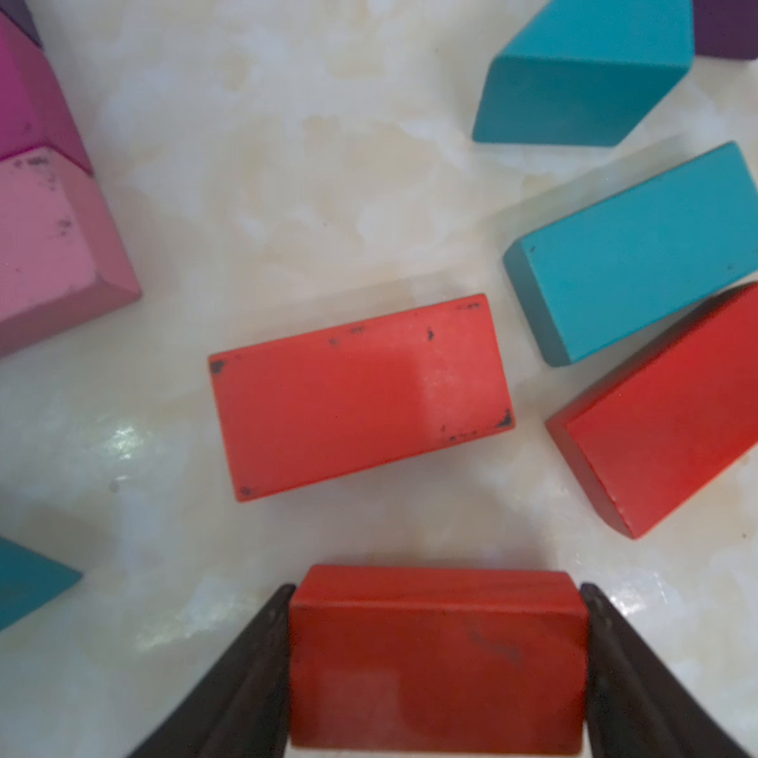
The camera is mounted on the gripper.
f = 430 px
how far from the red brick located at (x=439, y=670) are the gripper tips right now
I'd put it at 16 millimetres.
